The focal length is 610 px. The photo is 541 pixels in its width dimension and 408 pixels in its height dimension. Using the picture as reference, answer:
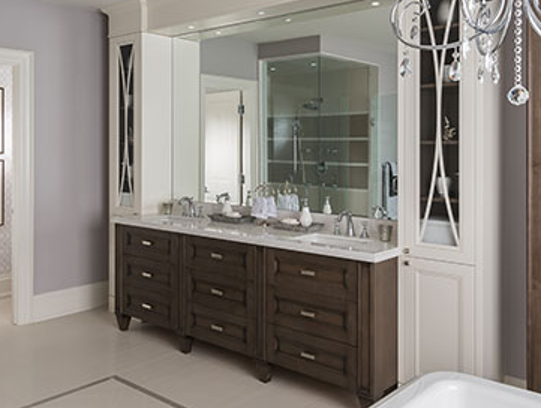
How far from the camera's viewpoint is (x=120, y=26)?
504cm

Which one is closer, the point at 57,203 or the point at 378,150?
the point at 378,150

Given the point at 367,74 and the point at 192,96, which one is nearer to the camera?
the point at 367,74

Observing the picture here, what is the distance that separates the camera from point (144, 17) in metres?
4.81

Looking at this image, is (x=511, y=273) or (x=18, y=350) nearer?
(x=511, y=273)

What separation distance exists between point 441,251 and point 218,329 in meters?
1.60

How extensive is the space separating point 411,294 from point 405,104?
104 cm

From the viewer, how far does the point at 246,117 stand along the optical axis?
15.1 ft

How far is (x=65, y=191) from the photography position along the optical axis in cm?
524

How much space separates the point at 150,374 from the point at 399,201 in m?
1.91

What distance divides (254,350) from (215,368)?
1.17 feet

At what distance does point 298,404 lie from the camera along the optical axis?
3.58 m

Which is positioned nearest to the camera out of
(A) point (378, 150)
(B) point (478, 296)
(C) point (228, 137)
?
(B) point (478, 296)

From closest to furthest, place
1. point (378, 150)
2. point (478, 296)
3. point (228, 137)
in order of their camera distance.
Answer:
point (478, 296) → point (378, 150) → point (228, 137)

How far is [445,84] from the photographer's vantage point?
3.21 meters

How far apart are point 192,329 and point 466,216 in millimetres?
2055

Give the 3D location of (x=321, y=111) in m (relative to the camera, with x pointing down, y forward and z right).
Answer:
(-0.63, 4.15, 0.35)

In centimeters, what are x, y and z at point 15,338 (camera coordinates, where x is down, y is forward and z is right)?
(100, 472, -192)

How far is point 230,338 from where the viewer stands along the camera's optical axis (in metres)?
4.05

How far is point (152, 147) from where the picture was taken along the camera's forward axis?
4997mm

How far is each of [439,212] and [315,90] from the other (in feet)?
4.42

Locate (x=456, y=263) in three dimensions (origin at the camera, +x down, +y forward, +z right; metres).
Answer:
(0.30, 3.23, 0.96)

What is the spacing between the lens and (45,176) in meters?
5.07
